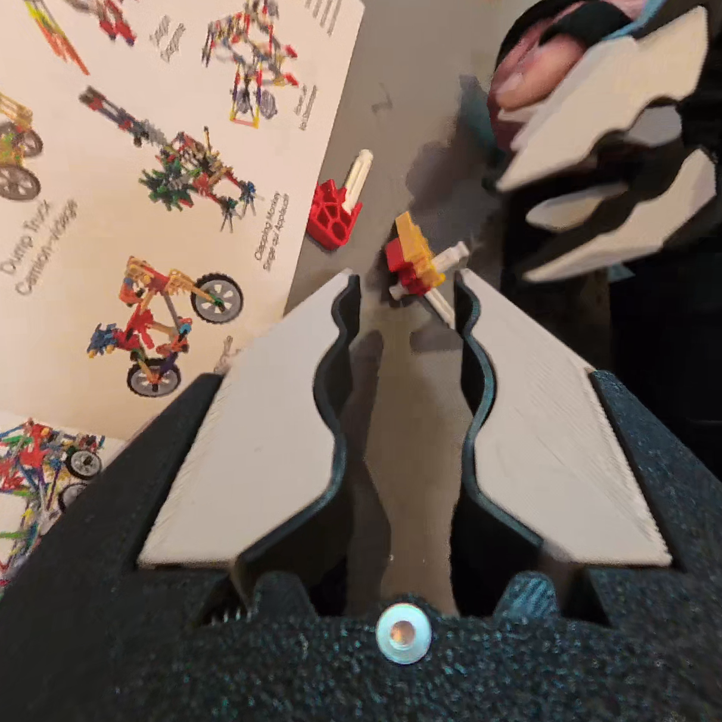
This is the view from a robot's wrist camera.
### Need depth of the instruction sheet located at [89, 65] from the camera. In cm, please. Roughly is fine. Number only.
11

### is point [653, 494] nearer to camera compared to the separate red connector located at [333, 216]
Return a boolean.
True

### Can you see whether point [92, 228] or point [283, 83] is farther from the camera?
point [283, 83]

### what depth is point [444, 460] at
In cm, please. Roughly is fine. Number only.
19

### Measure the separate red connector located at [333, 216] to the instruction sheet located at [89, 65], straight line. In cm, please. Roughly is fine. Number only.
8

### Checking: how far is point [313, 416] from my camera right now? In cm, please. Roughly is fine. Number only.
9

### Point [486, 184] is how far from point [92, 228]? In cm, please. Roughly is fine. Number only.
10

